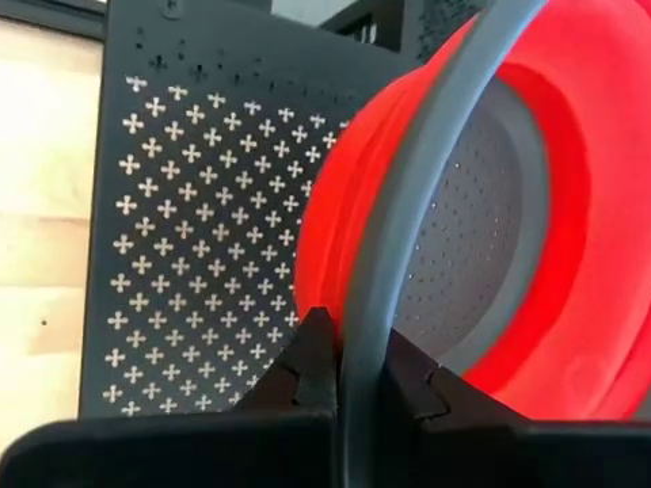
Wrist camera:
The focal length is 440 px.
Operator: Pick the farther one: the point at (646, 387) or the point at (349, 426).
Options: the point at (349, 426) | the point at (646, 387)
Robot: the point at (646, 387)
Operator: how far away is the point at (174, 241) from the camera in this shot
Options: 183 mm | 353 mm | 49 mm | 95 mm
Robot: 183 mm
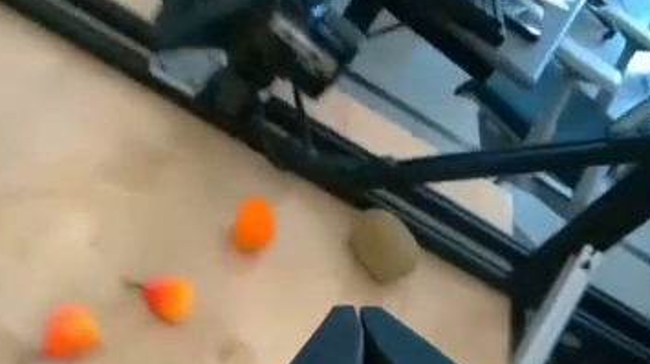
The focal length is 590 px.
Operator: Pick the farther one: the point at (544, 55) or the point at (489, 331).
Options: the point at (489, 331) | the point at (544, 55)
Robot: the point at (544, 55)
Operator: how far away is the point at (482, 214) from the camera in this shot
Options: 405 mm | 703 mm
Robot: 703 mm
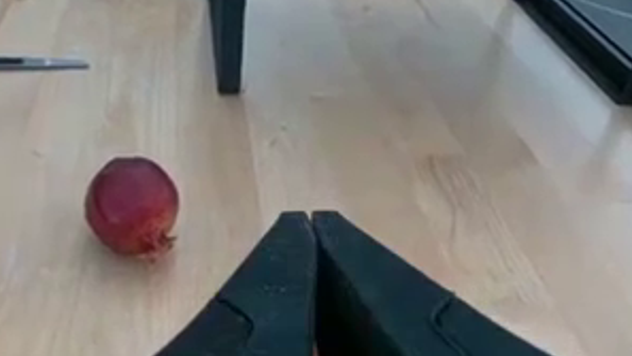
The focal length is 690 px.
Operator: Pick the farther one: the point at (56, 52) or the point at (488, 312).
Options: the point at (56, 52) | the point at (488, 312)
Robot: the point at (56, 52)
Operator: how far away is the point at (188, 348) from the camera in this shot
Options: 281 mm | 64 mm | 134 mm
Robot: 64 mm
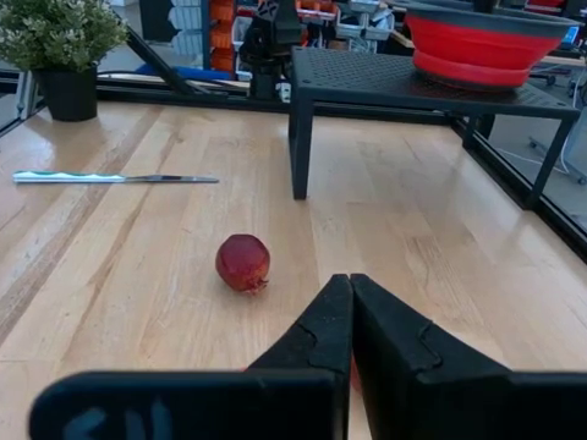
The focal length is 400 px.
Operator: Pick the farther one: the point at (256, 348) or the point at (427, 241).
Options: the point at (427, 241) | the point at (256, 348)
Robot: the point at (427, 241)
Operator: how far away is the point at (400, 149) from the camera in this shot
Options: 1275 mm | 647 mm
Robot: 647 mm
